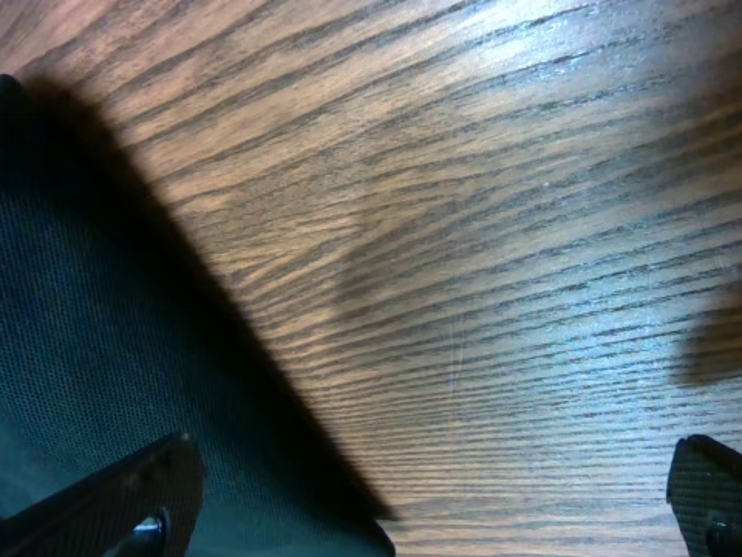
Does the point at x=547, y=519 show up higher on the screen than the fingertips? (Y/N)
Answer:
N
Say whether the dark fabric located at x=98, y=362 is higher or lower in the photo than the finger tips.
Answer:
higher
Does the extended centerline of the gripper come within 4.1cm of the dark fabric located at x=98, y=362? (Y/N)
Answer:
N
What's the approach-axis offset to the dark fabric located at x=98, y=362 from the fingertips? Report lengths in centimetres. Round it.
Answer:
4cm
